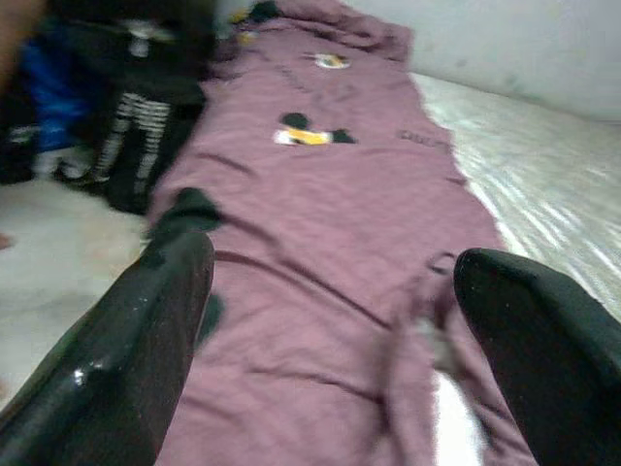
Question: From this vantage point, how far off is pixel (x=179, y=125) (cm)?
Answer: 94.1 centimeters

Question: From this vantage point, how far off is the blanket at (x=331, y=193) (cm)?
Answer: 49.9 centimeters

Question: From this vantage point, how far off is pixel (x=183, y=426) (cm)?
Answer: 22.1 centimeters

Question: From this vantage point, how far off is pixel (x=65, y=287) (cm)?
Answer: 80.6 centimeters

Question: From this vantage point, how far off is pixel (x=225, y=102) (cm)?
Answer: 68.7 centimeters

